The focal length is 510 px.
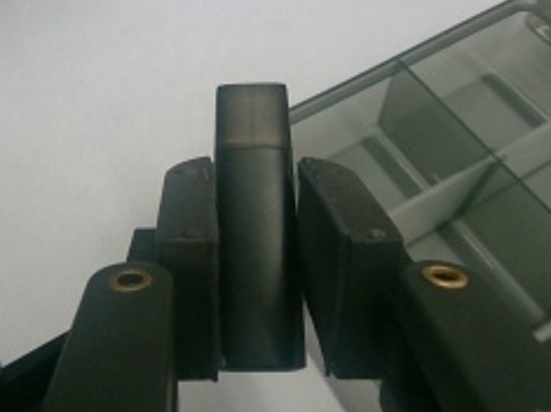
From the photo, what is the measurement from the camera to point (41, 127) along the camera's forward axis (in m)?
0.214

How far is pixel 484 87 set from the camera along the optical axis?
222 mm

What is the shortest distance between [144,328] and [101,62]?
200 millimetres

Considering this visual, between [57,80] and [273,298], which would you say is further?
[57,80]

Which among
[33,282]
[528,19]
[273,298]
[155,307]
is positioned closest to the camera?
[155,307]

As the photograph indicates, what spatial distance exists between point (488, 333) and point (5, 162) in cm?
20.2

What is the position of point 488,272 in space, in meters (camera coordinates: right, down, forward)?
(0.074, 0.023, 0.186)

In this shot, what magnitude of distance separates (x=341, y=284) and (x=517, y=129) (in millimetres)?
163

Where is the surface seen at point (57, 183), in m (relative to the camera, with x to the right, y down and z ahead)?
(-0.090, -0.009, 0.201)

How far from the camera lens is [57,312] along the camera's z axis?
0.176m

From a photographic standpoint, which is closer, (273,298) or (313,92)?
(273,298)

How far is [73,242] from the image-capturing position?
0.189m

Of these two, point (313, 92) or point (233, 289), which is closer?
point (233, 289)

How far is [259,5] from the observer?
25.0 centimetres

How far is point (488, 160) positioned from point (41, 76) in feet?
0.628

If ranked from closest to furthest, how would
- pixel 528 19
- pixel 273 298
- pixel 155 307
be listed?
pixel 155 307 → pixel 273 298 → pixel 528 19

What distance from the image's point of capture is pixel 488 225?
0.181 meters

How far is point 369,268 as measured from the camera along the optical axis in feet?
0.259

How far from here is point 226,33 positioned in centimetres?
24.1

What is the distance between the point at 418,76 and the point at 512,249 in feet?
0.214

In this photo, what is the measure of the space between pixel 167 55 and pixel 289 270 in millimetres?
167

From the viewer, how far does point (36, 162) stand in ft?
0.676

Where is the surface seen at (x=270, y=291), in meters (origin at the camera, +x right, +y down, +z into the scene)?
(-0.001, 0.016, 0.098)
